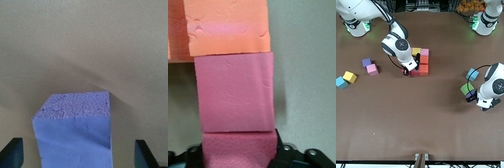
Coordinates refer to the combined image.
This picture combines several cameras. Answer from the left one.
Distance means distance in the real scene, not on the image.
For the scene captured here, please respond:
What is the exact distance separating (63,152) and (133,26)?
0.419 feet

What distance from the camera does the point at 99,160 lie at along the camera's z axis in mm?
154

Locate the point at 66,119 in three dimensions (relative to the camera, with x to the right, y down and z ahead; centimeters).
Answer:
(-1.3, 2.7, 14.7)

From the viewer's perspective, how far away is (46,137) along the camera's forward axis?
15.3 cm

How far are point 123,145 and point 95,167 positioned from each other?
6.8cm

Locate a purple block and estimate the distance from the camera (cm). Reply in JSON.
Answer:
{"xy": [74, 139], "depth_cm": 15.1}

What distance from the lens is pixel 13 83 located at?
20.6 cm

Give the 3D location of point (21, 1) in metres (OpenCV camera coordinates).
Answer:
(-0.060, -0.079, 0.180)

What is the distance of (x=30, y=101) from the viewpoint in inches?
8.29

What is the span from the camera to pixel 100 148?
0.493ft

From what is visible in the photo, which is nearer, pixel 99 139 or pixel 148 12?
pixel 99 139

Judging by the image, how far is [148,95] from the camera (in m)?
0.194

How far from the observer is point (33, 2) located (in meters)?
0.179

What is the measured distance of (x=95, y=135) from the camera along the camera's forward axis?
0.147m

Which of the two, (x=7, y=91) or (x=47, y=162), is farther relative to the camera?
(x=7, y=91)

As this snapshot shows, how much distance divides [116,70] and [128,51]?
0.071ft

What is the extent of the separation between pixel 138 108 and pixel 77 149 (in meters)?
0.082

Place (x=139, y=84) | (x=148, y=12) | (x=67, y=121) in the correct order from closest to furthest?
(x=67, y=121) < (x=148, y=12) < (x=139, y=84)
